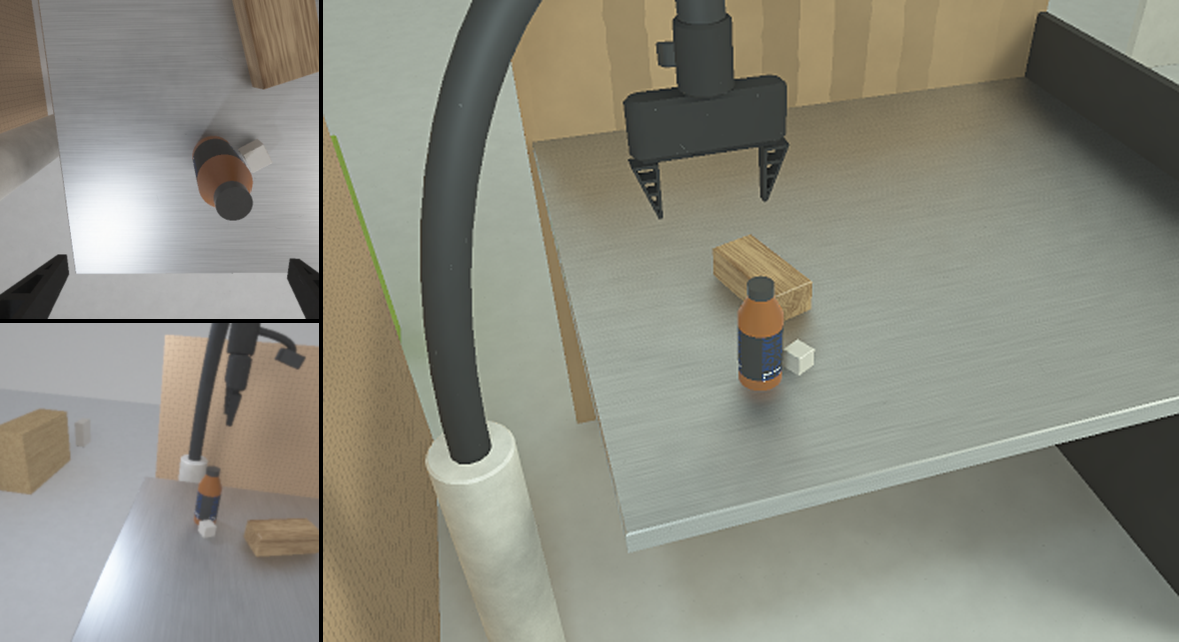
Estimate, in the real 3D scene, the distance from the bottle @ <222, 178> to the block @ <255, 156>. Around 10.1 cm.
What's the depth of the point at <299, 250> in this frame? Around 38.7 cm.
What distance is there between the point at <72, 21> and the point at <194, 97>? Around 15.8 cm.
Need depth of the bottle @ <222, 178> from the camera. Around 24.0 cm.
